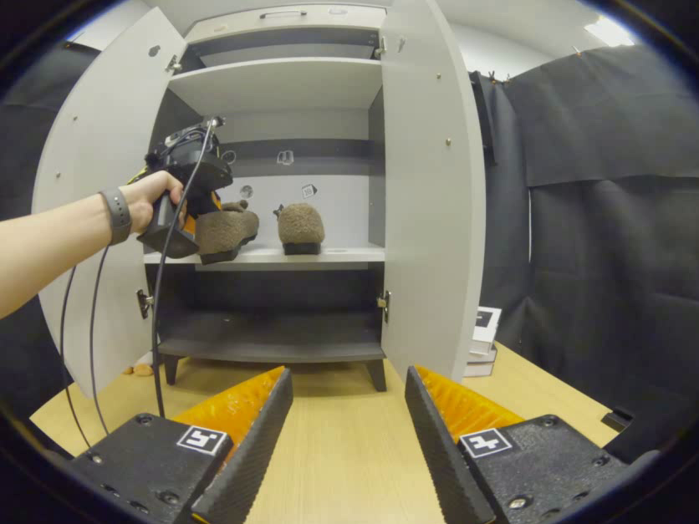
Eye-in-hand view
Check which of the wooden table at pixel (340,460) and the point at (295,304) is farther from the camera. The point at (295,304).
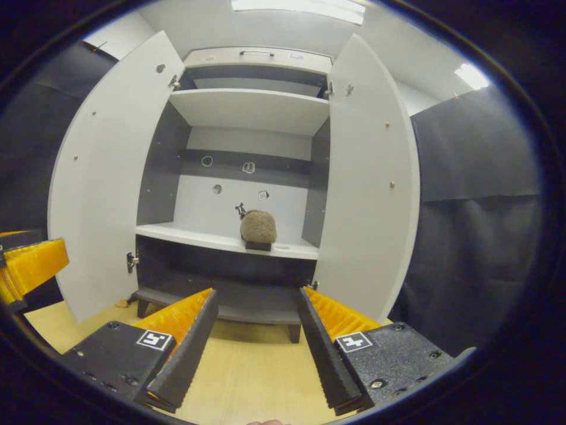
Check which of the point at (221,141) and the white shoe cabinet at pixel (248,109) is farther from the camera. The point at (221,141).
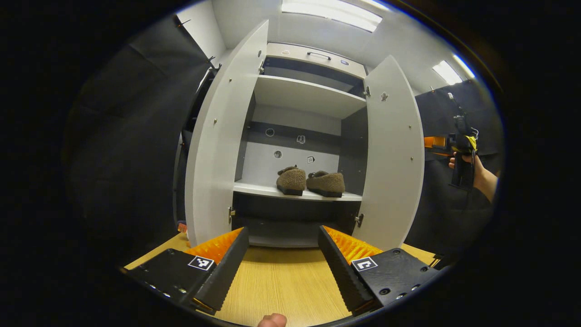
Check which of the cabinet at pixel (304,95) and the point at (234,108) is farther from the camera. The cabinet at pixel (304,95).
